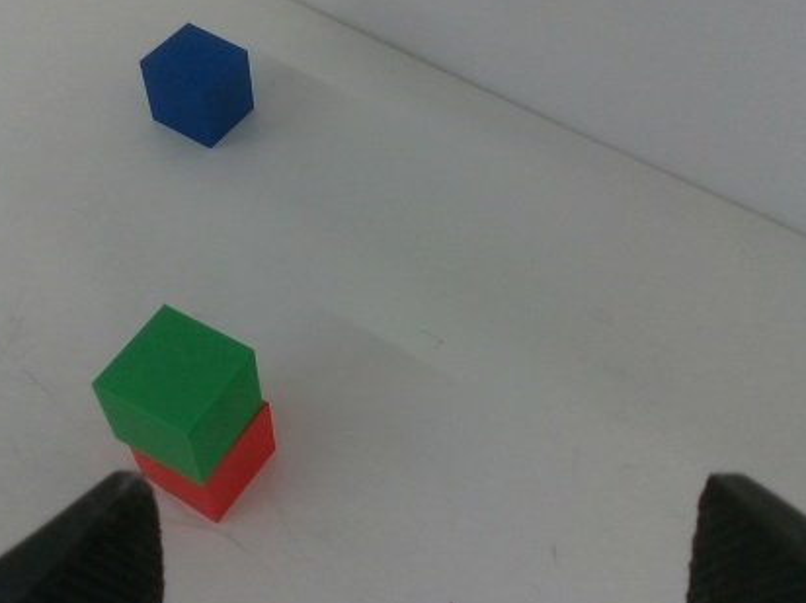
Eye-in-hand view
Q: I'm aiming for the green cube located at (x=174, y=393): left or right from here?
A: Left
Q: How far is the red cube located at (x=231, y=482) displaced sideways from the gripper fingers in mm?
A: Left 83 mm
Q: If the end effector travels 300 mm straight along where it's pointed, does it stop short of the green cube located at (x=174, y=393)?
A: No
